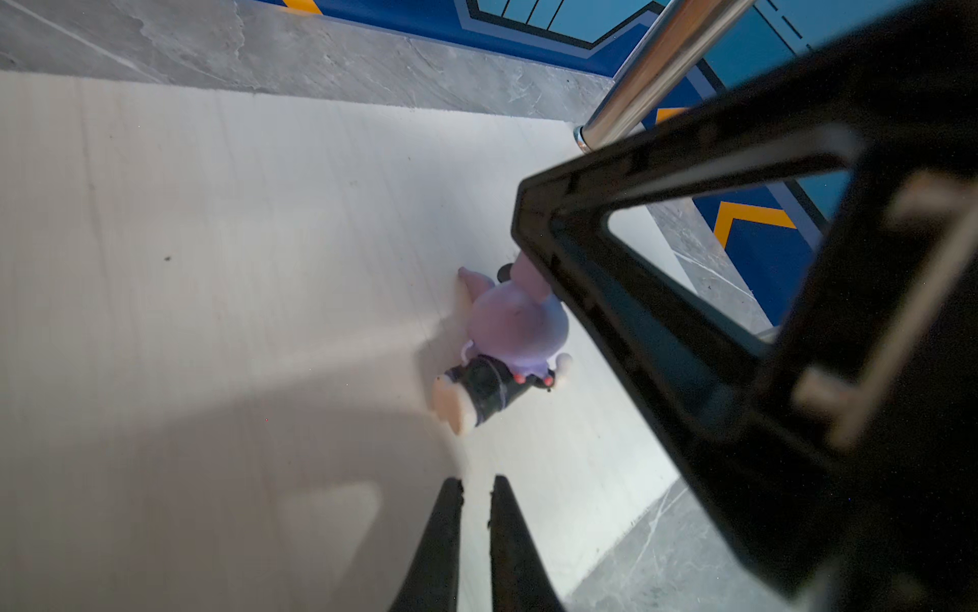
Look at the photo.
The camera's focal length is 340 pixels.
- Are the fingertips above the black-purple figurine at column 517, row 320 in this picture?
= no
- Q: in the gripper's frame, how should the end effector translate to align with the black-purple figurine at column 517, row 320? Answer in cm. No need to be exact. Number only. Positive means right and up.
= [1, 4]
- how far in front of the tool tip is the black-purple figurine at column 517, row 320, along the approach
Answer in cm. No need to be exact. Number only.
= 3
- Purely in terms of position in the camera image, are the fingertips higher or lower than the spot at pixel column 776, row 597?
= higher
